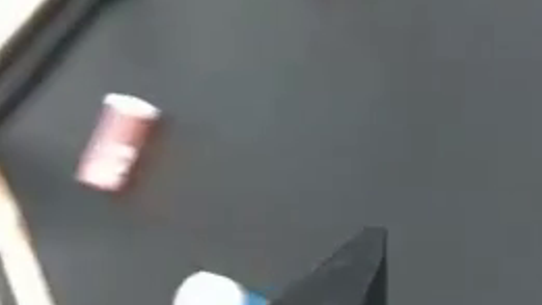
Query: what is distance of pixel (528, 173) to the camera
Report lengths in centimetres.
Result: 30.5 centimetres.
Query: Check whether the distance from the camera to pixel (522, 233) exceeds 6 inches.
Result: Yes.
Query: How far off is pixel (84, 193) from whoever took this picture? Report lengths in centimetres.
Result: 51.2 centimetres.
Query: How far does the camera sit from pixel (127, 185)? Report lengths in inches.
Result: 19.2 inches.
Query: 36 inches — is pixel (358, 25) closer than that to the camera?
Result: Yes.
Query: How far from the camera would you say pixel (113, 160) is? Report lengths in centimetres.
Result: 48.8 centimetres.
